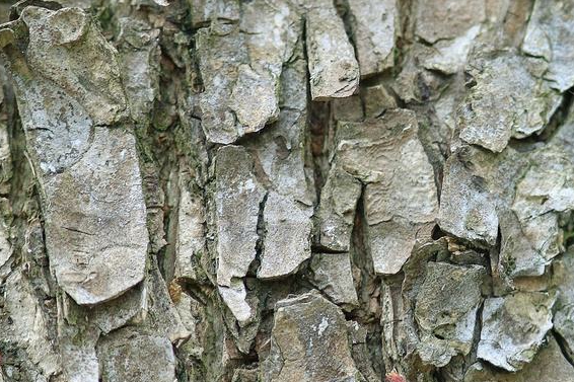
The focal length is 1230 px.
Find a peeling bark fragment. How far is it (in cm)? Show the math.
Location: (79, 152)
Endpoints: (49, 10), (110, 298)
Apparent span = sqrt((110 - 49)^2 + (298 - 10)^2) = 294 px
Physical span ≈ 9.0 cm
Depth = focal length * physical span / apparent span = 1230 * 9.0 / 294 = 37.7 cm
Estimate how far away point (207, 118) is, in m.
0.38
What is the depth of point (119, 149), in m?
0.38
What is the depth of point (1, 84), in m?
0.38
